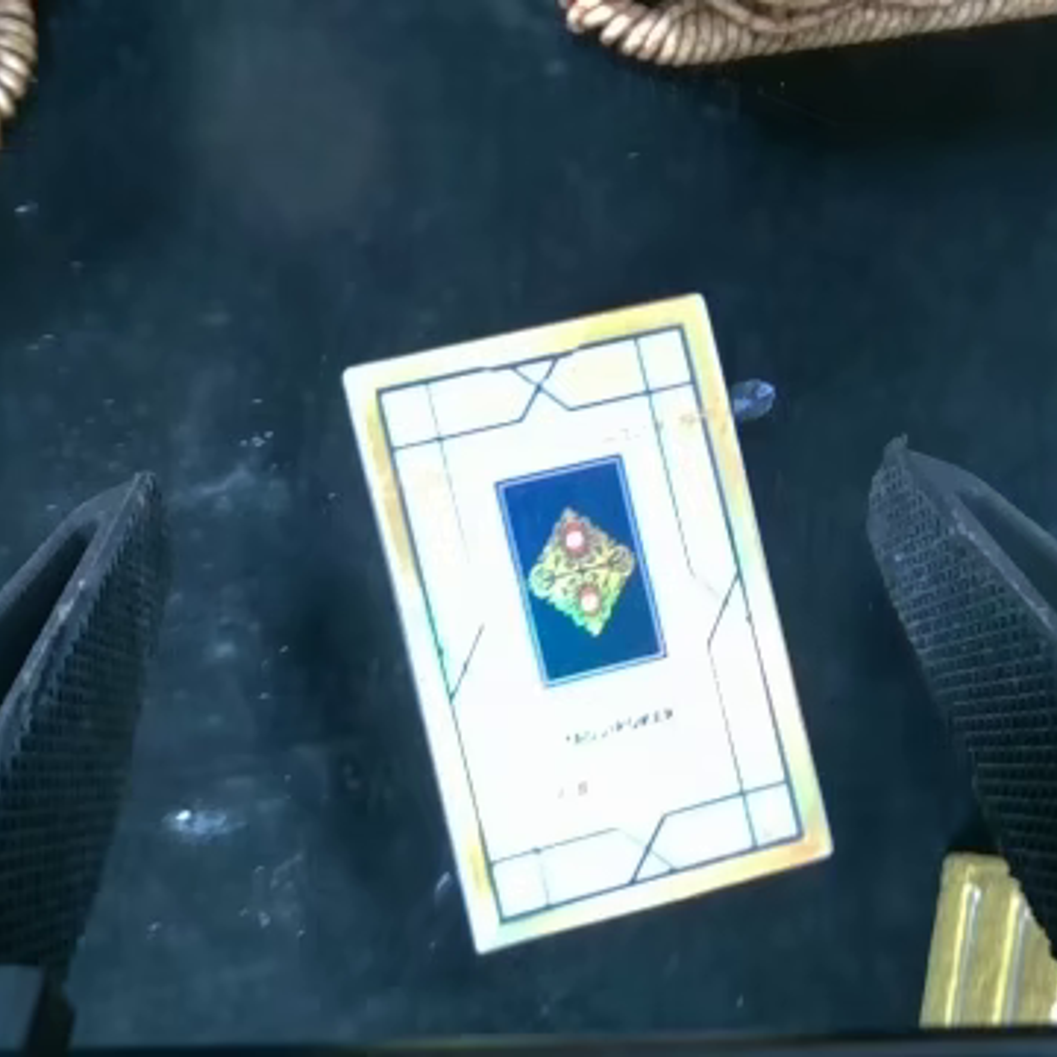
The playing-card box located at (585, 612) — how long is it? Answer in a sentence. At full length, the playing-card box located at (585, 612) measures close to 9.7 centimetres.
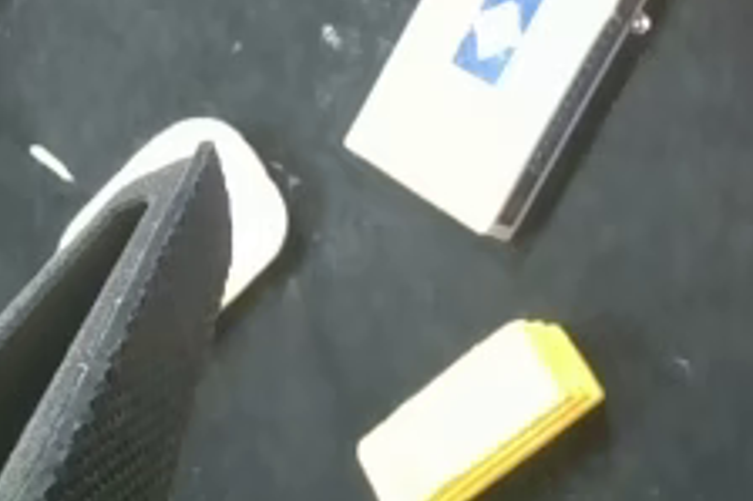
The yellow block located at (479, 421) — how long is it? Answer in a sentence. At full length, the yellow block located at (479, 421) measures close to 7.2 centimetres.
